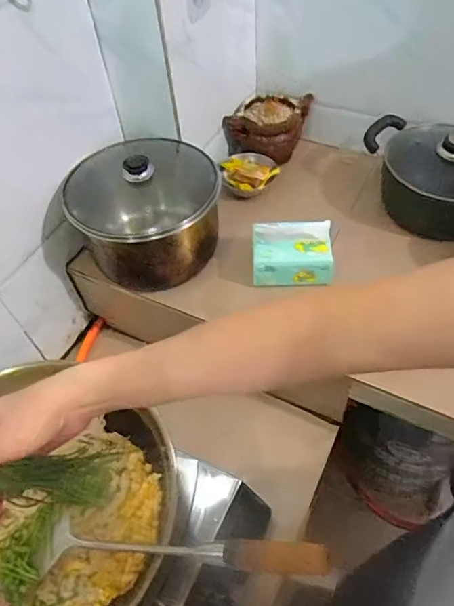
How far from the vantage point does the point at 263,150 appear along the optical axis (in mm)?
881

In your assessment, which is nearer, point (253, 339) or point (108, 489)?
point (253, 339)

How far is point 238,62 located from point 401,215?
0.404m

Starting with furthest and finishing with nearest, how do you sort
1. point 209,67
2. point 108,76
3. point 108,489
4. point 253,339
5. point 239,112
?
1. point 239,112
2. point 209,67
3. point 108,76
4. point 108,489
5. point 253,339

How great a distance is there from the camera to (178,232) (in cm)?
66.7

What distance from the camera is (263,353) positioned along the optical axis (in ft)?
1.183

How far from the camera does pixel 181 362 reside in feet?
1.238

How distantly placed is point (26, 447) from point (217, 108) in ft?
2.225

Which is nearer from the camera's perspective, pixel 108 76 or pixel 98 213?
pixel 108 76

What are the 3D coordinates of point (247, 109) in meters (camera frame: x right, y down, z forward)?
(0.039, -0.369, 0.901)

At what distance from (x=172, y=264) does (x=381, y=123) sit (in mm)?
457

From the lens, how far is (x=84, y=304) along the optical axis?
87.1 centimetres

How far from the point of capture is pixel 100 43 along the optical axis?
0.668 m

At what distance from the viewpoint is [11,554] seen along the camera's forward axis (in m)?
0.519

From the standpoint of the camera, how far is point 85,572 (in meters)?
0.520

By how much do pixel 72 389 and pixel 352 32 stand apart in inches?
30.97

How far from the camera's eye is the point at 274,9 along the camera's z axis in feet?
2.693

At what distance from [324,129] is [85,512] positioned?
792mm

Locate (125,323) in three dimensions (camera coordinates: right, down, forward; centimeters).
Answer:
(-18.7, 3.8, 86.9)

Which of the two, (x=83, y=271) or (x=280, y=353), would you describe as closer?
(x=280, y=353)

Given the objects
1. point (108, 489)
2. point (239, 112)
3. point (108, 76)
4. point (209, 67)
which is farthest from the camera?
point (239, 112)

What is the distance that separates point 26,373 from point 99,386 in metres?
0.244

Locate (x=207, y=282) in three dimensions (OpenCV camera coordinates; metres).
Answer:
(-0.033, -0.034, 0.768)
